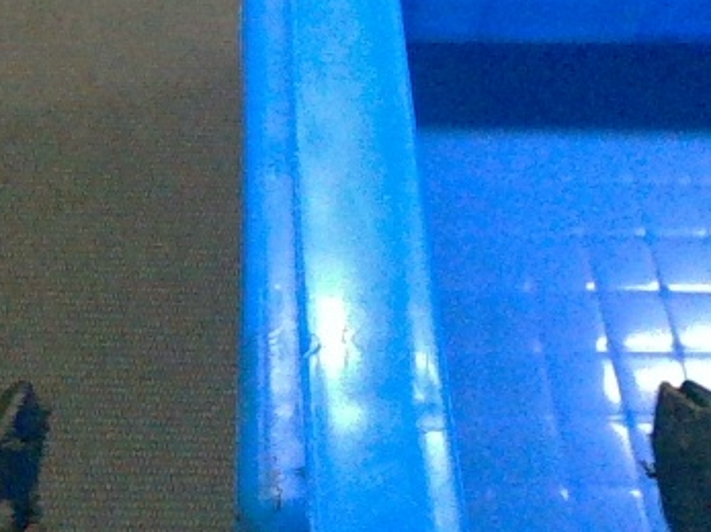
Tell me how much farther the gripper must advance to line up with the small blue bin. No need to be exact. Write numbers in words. two hundred forty millimetres
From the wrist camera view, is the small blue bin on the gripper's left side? no
